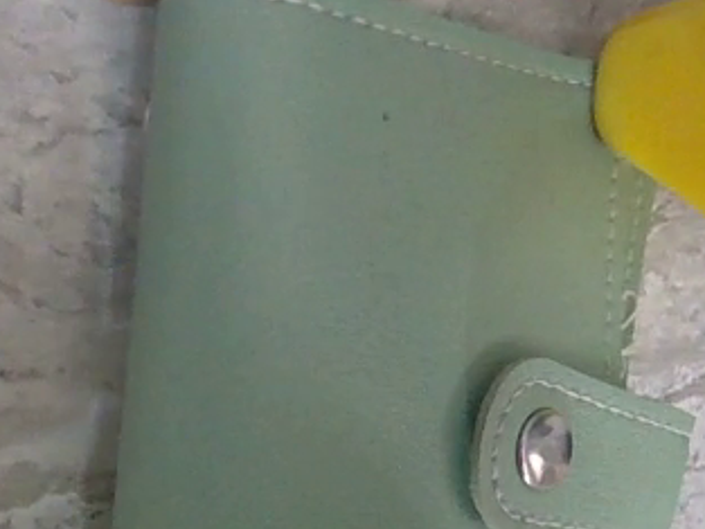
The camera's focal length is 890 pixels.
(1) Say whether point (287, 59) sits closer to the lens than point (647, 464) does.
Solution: Yes.
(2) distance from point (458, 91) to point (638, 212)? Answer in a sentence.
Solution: They're about 3.7 centimetres apart.
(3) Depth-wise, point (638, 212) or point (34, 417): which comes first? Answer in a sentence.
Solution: The nearer one is point (34, 417).
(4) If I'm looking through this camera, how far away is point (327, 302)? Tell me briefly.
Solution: About 9.8 centimetres.
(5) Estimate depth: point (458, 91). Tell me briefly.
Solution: 10.7 centimetres or so.
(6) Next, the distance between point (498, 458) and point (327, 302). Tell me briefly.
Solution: Around 3.0 centimetres, point to point.
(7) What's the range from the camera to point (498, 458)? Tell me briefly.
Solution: 10.7 centimetres or so.
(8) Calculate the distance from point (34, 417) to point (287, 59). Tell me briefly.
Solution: Around 4.8 centimetres, point to point.
